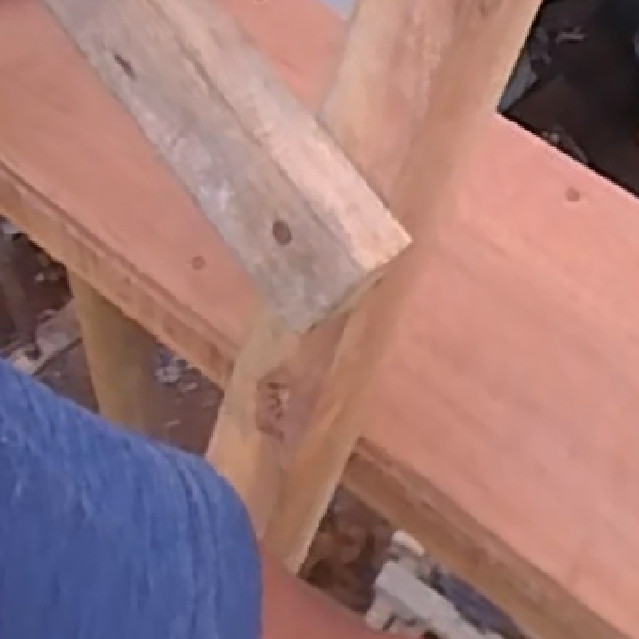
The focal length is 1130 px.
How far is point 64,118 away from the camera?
1.781 ft

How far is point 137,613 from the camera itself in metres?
0.230

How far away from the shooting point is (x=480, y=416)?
484 mm

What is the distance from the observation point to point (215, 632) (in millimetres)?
242

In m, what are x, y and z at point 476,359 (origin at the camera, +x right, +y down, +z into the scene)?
(0.067, 0.016, 0.494)

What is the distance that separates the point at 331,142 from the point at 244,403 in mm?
117

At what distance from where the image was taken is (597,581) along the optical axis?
45.7 cm

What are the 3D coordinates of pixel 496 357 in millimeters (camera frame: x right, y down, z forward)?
(76, 15, 494)

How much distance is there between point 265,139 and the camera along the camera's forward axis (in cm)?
33.9

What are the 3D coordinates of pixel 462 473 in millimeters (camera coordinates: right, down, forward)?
(58, 61, 476)

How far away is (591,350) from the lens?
0.494m

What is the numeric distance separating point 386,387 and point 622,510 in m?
0.105

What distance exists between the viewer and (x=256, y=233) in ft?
1.157

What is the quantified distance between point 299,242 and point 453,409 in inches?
6.54

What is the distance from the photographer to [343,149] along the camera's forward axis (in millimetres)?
358

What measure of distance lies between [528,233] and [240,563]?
1.007 ft

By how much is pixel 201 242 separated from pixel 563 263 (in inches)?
6.45
